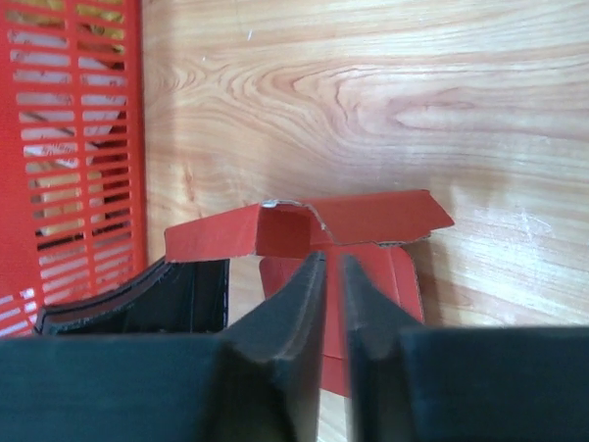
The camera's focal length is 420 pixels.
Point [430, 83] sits 0.21 m from the camera.
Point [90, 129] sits 0.42 m from the camera.
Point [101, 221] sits 0.46 m from the camera.
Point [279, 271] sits 0.32 m from the camera.
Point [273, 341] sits 0.08 m from the camera.
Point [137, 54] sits 0.42 m from the camera.
